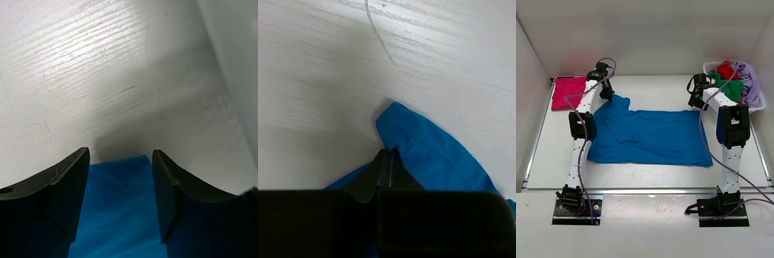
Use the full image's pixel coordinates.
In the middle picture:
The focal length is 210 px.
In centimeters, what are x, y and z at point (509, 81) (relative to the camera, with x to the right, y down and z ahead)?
(8.5, -3.3, 14.2)

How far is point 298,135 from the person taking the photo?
0.14m

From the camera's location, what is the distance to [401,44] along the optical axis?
0.12m

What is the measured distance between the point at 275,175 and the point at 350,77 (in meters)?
0.09

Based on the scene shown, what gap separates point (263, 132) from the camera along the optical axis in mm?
135

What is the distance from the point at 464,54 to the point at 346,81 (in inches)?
2.97

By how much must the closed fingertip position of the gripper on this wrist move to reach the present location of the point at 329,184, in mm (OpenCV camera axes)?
(-44, 23, 7)

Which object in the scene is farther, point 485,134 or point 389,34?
point 485,134

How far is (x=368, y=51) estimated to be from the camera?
124 millimetres

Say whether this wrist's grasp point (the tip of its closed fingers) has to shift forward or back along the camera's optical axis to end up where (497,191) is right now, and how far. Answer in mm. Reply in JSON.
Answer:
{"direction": "forward", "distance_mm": 29}

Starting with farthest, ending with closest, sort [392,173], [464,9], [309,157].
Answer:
1. [309,157]
2. [464,9]
3. [392,173]

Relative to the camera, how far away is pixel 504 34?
0.423 ft

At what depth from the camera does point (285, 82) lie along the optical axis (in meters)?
0.12

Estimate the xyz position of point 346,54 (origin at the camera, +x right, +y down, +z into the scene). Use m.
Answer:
(-0.023, -0.043, 0.123)

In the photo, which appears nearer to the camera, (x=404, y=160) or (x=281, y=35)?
(x=281, y=35)

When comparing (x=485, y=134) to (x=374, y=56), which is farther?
(x=485, y=134)

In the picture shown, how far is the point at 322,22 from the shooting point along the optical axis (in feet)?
0.38

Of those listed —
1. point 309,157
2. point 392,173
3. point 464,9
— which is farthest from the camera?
point 309,157

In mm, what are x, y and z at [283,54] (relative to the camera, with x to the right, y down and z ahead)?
(-57, -41, 119)

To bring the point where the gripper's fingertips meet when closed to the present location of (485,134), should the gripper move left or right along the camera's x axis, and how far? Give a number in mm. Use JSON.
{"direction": "right", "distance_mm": 73}

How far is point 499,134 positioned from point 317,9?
148 millimetres

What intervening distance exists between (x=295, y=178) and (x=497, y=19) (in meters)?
0.17

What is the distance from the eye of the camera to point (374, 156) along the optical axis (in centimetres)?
15.2

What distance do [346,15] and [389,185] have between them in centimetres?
9.2

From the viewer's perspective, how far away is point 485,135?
157 millimetres

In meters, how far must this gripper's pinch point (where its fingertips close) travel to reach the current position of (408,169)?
0.02
